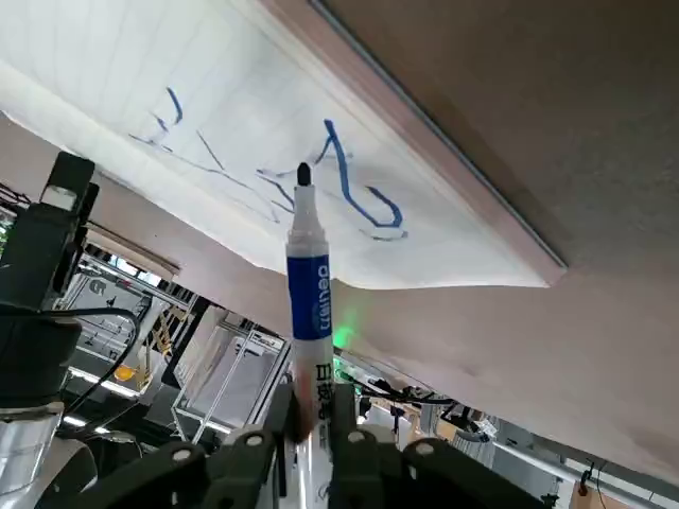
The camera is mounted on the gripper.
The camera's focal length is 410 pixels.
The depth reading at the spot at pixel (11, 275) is 9.3 inches.
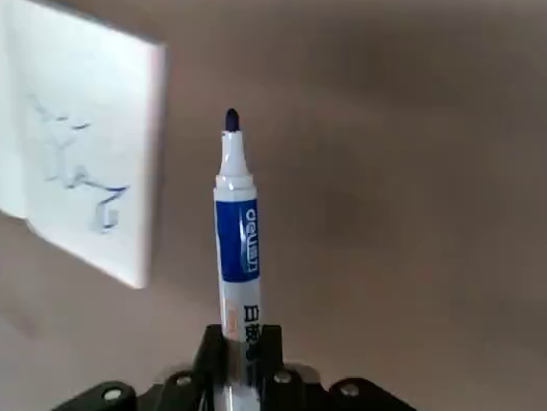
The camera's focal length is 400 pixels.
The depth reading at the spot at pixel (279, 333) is 5.6 inches.
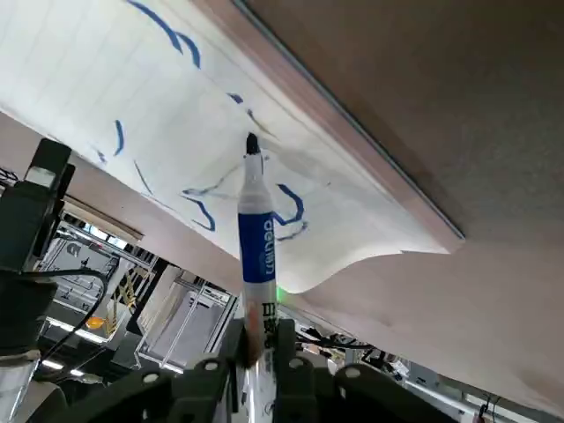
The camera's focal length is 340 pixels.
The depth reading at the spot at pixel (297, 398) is 3.3 inches.
